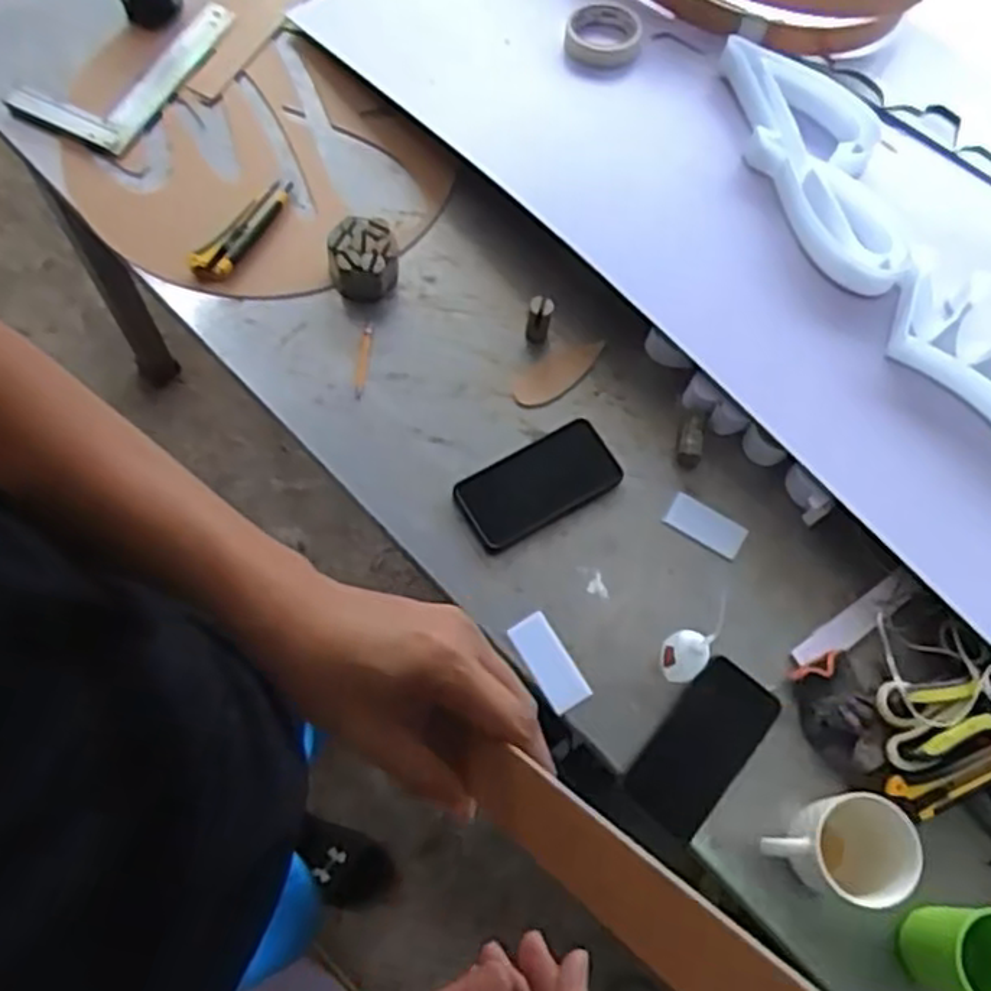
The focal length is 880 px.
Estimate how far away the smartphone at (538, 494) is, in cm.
88.6
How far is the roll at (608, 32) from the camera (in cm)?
106.3
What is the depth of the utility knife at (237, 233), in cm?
96.0
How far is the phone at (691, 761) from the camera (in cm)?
81.6
